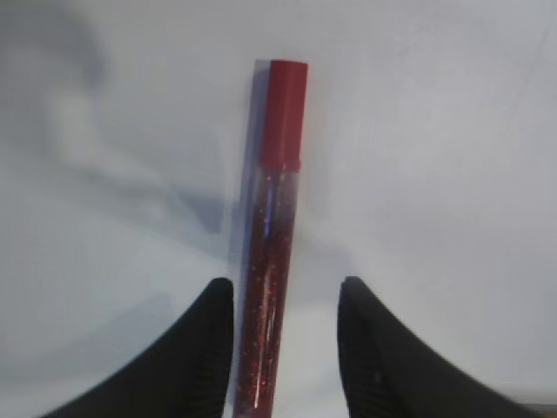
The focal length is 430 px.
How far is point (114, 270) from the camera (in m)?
0.140
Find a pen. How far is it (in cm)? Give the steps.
Position in the image: (275, 191)
Edges: (251, 238), (290, 242)
Span in the image = √((290 − 251)² + (242 − 238)²) = 39 px
Actual span ≈ 1.3 cm
Distance from the camera = focal length × actual span / span in the image = 430 × 1.3 / 39 = 14.3 cm
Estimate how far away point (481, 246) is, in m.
0.149
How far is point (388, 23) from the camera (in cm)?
13.1
